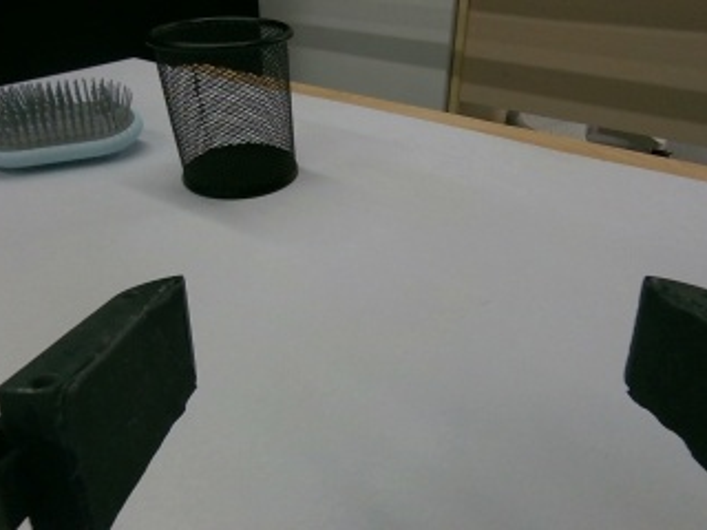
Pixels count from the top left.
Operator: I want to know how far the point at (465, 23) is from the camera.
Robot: 1359 mm
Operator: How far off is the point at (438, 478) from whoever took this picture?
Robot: 160 mm
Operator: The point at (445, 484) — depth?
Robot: 158 mm
